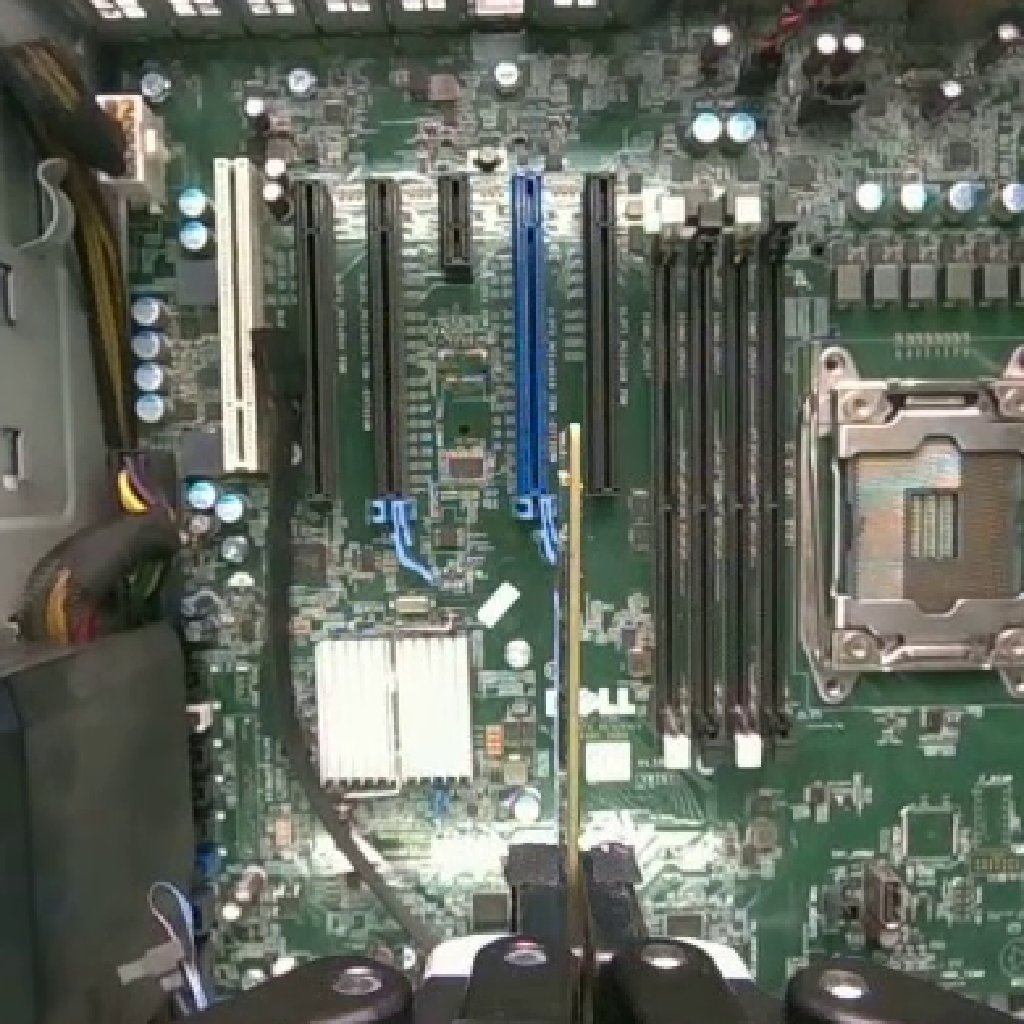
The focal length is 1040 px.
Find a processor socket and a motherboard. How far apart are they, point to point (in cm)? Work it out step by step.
Processor socket: pixel (933, 479), depth ≈ 29.8 cm
Motherboard: pixel (741, 550), depth ≈ 30.0 cm
Gap across the image ≈ 5.9 cm
Depth gap = 30.0 - 29.8 = 0.2 cm
Total distance = √(gap across the image² + depth gap²) = √(5.9² + 0.2²) = 5.9 cm
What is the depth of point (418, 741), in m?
0.299
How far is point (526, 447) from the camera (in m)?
0.293
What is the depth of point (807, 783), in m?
0.308
